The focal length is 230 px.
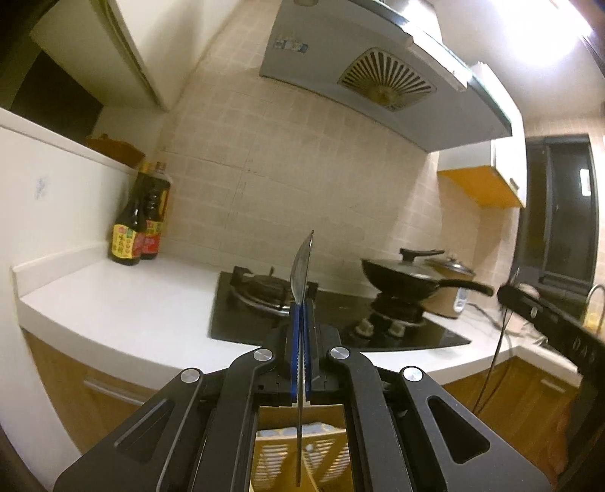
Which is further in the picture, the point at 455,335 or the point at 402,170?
the point at 402,170

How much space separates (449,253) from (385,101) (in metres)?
0.900

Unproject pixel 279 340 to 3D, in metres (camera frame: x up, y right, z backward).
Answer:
(-0.037, -0.010, -0.091)

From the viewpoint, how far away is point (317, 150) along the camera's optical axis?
2.761 feet

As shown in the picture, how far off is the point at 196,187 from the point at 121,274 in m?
0.423

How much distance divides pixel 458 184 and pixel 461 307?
699mm

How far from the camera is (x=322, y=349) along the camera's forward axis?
8.5 cm

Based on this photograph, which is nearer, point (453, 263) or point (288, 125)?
point (288, 125)

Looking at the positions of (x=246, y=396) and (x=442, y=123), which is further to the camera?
(x=442, y=123)

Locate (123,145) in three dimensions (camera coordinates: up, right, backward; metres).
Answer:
(0.307, -0.519, -0.473)

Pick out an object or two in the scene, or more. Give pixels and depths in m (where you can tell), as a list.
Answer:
- gas hob (256,303): 0.504 m
- yellow slotted basket (272,461)
- white counter (124,303): 0.311 m
- metal spoon (301,265)

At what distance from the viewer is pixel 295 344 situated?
8.6 centimetres

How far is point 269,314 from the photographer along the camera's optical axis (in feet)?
1.585

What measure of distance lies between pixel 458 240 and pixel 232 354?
1.348 meters

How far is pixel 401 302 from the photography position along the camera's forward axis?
699 mm

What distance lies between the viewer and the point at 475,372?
1.456ft

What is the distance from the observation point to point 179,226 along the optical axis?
0.736 metres

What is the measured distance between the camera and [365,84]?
673 millimetres
